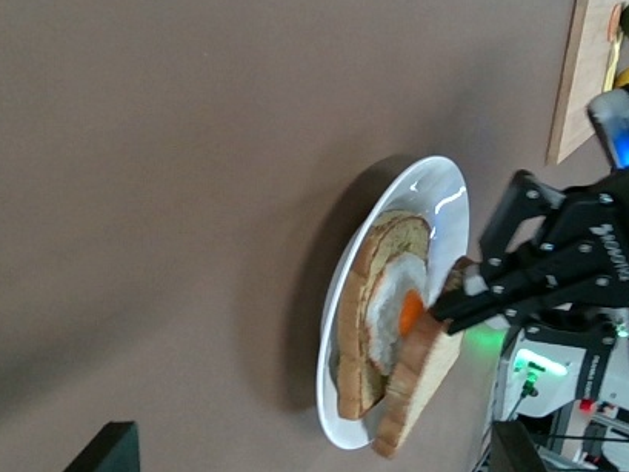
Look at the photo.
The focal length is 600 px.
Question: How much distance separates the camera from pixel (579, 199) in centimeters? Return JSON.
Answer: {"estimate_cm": 34.6}

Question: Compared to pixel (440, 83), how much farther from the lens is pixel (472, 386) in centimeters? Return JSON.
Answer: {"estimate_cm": 36.5}

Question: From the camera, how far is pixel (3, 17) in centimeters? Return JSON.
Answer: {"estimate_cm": 18.6}

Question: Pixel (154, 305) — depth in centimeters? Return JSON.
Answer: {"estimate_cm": 27.3}

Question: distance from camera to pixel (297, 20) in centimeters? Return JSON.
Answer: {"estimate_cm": 29.9}

